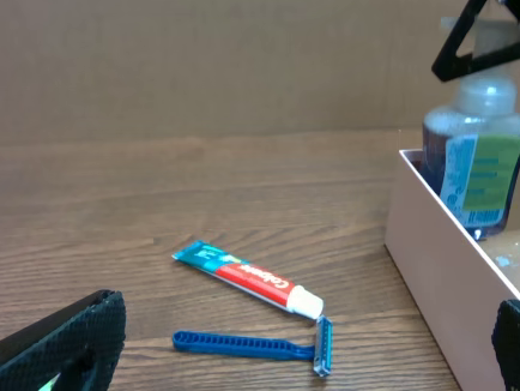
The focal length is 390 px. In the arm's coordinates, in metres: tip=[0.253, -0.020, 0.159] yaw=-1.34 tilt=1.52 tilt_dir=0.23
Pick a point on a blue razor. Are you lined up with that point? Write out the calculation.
Blue razor: at (191, 342)
Spot straight below the gripper: below the image
Gap right in the image ≈ -0.077 m
Gap up in the image ≈ 0.114 m
Image right, in the arm's axes = (cos(yaw), sin(yaw)) = (cos(-1.34), sin(-1.34)) = (0.229, -0.973)
Image up, in the arm's axes = (-sin(yaw), cos(yaw)) = (0.973, 0.229)
Move = gap right · image right + gap up · image up = -0.077 · (0.229, -0.973) + 0.114 · (0.973, 0.229) = (0.093, 0.101) m
New position = tip + move = (0.253, -0.020) + (0.093, 0.101) = (0.346, 0.081) m
Length of the move = √(0.093² + 0.101²) = 0.137 m
Lined up (within 0.02 m)? 0.137 ≥ 0.02, so no
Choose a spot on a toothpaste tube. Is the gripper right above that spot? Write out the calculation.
Toothpaste tube: at (204, 257)
Spot straight below the gripper: below the image
Gap right in the image ≈ -0.088 m
Gap up in the image ≈ 0.199 m
Image right, in the arm's axes = (cos(yaw), sin(yaw)) = (cos(-1.34), sin(-1.34)) = (0.229, -0.973)
Image up, in the arm's axes = (-sin(yaw), cos(yaw)) = (0.973, 0.229)
Move = gap right · image right + gap up · image up = -0.088 · (0.229, -0.973) + 0.199 · (0.973, 0.229) = (0.173, 0.131) m
New position = tip + move = (0.253, -0.020) + (0.173, 0.131) = (0.426, 0.111) m
Length of the move = √(0.173² + 0.131²) = 0.217 m
Lined up (within 0.02 m)? 0.217 ≥ 0.02, so no
